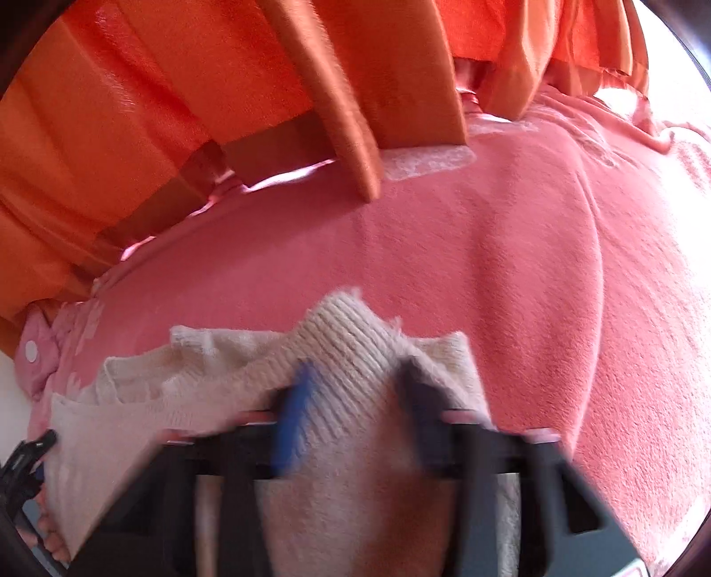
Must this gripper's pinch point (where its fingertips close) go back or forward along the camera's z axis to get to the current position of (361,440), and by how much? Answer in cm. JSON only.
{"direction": "back", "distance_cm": 2.8}

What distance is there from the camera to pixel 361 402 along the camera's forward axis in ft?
0.36

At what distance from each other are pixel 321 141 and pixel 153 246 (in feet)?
0.94

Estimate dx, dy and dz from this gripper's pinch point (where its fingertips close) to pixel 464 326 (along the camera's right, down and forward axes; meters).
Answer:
(0.059, -0.019, 0.013)

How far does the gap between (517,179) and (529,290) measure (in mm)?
123

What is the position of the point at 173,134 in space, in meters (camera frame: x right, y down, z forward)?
(-0.248, -0.219, 0.265)

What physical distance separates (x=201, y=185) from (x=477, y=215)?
37.4 centimetres

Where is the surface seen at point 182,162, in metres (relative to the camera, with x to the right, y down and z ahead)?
(-0.249, -0.190, 0.303)

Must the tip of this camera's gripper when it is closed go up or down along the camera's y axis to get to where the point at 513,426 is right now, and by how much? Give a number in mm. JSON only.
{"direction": "down", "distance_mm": 26}

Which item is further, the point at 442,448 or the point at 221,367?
the point at 221,367

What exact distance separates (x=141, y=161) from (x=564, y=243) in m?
0.48

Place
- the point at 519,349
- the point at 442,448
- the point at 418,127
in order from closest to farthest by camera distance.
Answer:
the point at 442,448, the point at 519,349, the point at 418,127

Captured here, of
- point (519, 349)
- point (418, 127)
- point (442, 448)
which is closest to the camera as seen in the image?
point (442, 448)

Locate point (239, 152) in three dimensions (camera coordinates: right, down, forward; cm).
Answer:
(-14.8, -18.1, 29.3)

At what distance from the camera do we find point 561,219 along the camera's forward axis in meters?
0.16

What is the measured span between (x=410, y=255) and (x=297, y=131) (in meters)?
0.21

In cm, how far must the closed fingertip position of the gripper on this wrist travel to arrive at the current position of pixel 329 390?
2.0

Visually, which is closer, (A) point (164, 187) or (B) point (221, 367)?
(B) point (221, 367)

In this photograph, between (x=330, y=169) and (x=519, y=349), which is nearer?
(x=519, y=349)

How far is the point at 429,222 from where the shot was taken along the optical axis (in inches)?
7.70

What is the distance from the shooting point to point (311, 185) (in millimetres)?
277

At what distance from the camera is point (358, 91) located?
0.739 ft

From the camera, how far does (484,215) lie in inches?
7.17

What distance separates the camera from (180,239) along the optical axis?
0.31 metres

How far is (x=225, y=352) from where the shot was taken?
157 mm

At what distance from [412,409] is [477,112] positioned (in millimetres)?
384

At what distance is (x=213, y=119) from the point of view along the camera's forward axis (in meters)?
0.24
